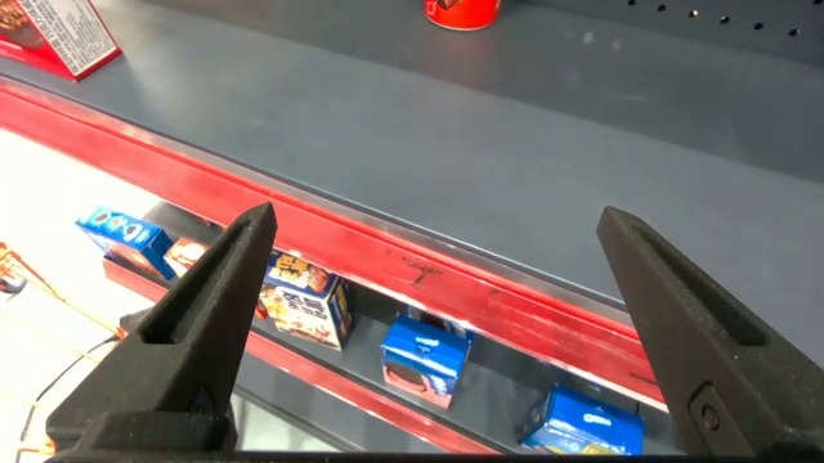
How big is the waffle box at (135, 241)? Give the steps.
Physical size ≈ 13.9 cm
Endpoints: (84, 217), (164, 255)
Size in the image = √((164 - 84)² + (255 - 217)²) = 89 px
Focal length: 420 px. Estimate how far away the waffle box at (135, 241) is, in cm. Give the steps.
Distance = focal length · physical size / size in the image = 420 · 13.9 / 89 = 65.6 cm
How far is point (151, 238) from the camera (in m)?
0.633
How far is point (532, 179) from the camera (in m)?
0.290
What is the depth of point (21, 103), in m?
0.332
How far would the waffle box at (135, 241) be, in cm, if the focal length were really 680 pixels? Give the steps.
Distance = focal length · physical size / size in the image = 680 · 13.9 / 89 = 106.2 cm
